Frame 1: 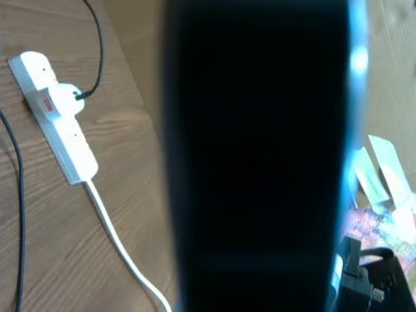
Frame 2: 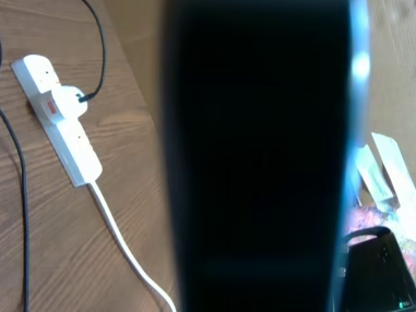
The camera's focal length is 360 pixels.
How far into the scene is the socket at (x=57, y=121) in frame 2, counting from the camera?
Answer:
0.547 meters
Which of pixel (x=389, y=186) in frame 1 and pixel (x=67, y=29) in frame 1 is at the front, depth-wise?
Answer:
pixel (x=67, y=29) in frame 1
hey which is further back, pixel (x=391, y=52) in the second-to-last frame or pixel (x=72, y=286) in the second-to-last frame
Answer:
pixel (x=391, y=52) in the second-to-last frame
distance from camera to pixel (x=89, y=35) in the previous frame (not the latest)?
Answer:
0.790 meters
